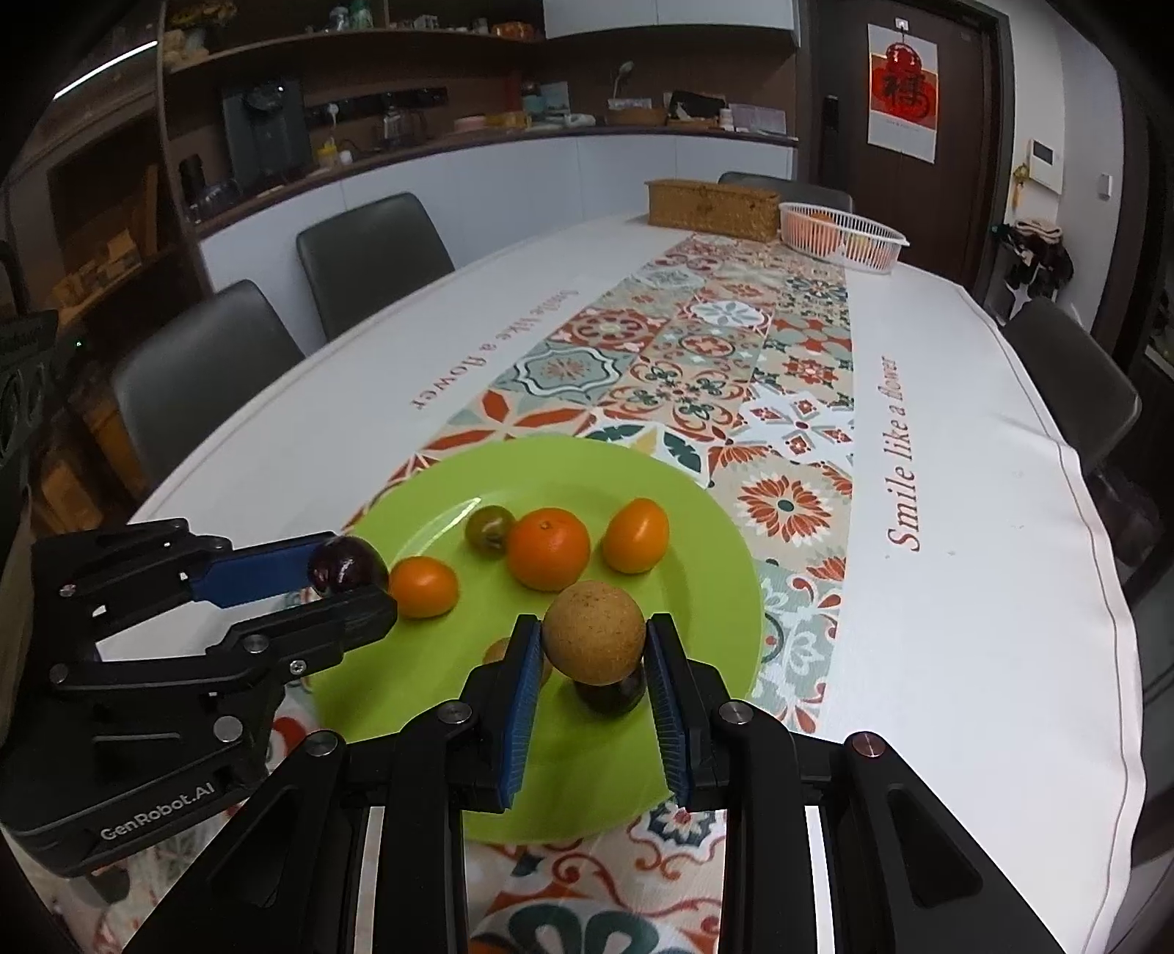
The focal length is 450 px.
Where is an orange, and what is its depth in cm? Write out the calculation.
Position in the image: (548, 544)
Opposite edges: (506, 550), (590, 550)
Size in pixels = 590 − 506 = 84 px
Real size ≈ 3.9 cm
Distance from the camera = focal length × real size ÷ size in pixels = 450 × 3.9 ÷ 84 = 20.9 cm
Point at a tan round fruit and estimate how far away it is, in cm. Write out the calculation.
Position in the image: (593, 627)
Opposite edges: (544, 616), (642, 649)
Size in pixels = √((642 − 544)² + (649 − 616)²) = 103 px
Real size ≈ 2.6 cm
Distance from the camera = focal length × real size ÷ size in pixels = 450 × 2.6 ÷ 103 = 11.4 cm
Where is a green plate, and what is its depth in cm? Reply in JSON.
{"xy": [593, 770], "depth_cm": 14.9}
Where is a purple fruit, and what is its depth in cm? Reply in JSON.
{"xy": [344, 564], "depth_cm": 12.4}
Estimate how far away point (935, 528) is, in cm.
23.3
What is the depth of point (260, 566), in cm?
11.8
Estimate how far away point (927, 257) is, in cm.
145.1
